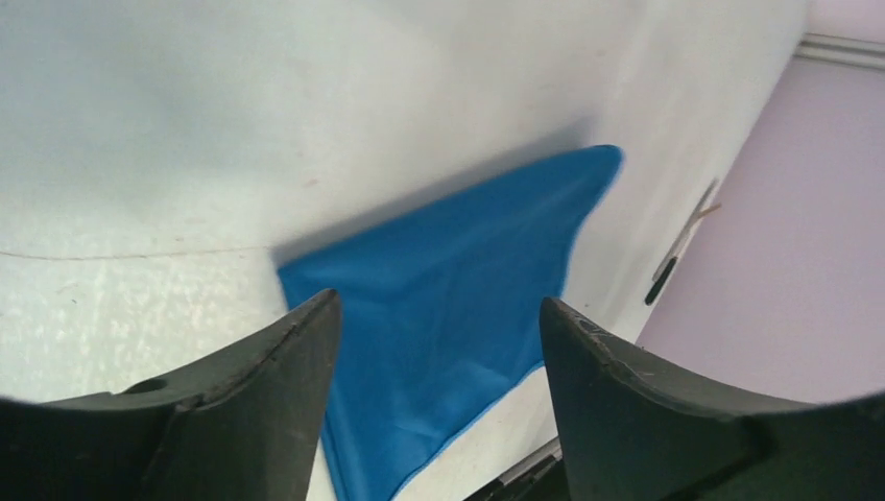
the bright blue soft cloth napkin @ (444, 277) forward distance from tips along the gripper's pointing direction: 3 inches
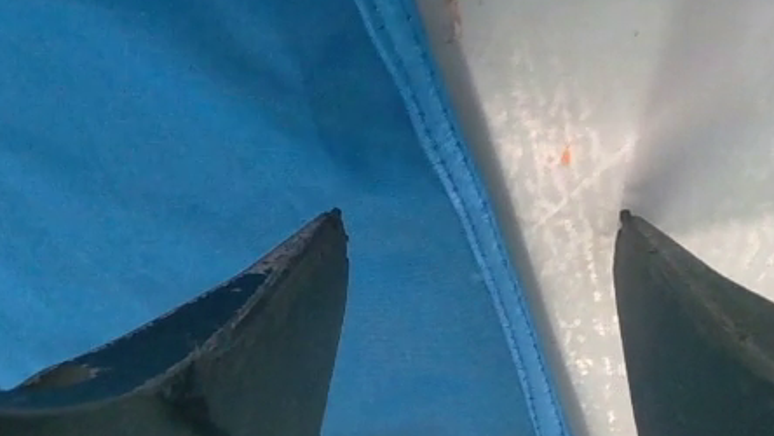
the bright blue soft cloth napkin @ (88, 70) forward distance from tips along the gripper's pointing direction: 1 inch
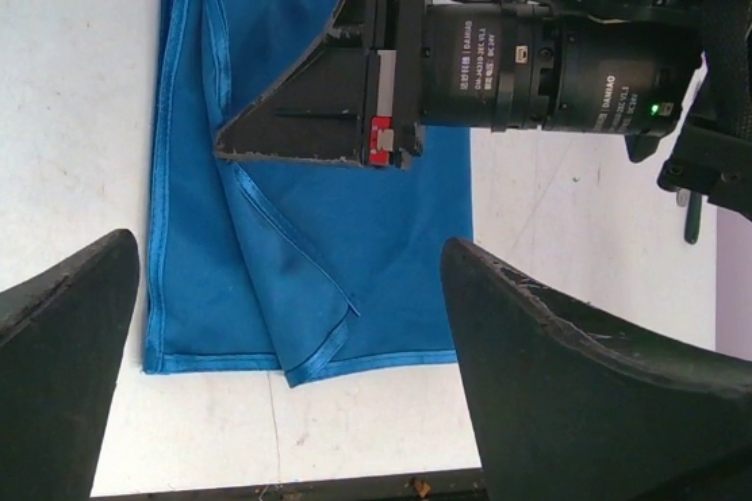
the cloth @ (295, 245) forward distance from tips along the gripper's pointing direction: 4 inches
